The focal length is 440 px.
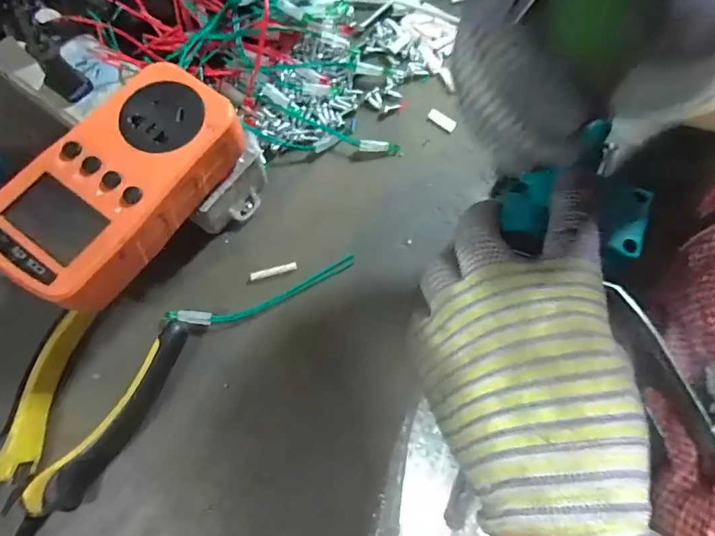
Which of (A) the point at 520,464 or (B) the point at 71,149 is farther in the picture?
(B) the point at 71,149

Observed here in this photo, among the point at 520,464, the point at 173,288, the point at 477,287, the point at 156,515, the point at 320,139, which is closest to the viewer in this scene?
the point at 520,464

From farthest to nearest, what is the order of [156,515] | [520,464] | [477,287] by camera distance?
1. [156,515]
2. [477,287]
3. [520,464]

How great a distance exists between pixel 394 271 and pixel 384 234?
2.5 centimetres

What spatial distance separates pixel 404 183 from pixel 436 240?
0.045 metres

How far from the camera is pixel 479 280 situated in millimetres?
195

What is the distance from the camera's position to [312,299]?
257 mm

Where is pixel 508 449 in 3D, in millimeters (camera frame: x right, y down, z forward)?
(59, 71, 174)

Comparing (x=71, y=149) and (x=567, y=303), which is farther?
(x=71, y=149)

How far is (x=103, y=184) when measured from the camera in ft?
0.667

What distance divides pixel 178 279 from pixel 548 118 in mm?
209

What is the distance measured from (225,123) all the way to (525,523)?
0.215 metres

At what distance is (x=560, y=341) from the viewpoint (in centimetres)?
16.9

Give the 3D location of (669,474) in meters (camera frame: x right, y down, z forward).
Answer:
(0.144, 0.096, 0.207)

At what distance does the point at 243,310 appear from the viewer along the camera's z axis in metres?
0.253

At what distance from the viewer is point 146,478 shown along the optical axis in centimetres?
22.2

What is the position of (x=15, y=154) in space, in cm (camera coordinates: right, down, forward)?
(-21.8, -7.2, 27.8)

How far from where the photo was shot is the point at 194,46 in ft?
0.912

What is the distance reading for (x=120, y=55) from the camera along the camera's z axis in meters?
0.268

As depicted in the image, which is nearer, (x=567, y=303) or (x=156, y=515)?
(x=567, y=303)

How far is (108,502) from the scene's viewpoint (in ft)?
0.711

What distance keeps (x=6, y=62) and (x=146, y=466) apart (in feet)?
0.830

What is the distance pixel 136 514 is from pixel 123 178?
16.3 cm
